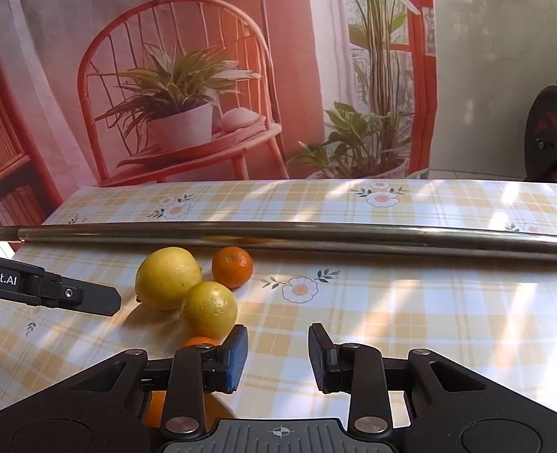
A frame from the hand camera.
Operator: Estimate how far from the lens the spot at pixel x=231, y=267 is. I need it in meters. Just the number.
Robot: 0.275
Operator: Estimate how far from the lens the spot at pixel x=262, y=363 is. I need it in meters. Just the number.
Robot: 0.222
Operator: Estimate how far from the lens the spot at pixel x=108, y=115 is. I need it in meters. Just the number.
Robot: 0.558
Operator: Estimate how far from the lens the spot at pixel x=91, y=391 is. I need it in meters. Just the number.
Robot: 0.063
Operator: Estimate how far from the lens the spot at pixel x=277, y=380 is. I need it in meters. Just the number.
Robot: 0.209
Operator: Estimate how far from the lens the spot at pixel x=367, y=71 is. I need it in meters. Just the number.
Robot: 0.706
